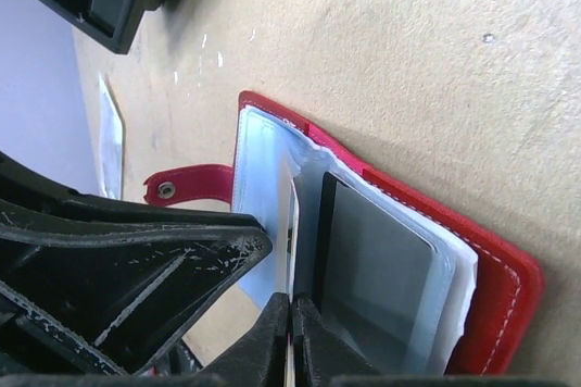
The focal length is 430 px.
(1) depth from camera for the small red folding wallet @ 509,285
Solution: 9.3 cm
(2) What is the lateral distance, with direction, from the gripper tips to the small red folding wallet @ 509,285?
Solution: 4.9 cm right
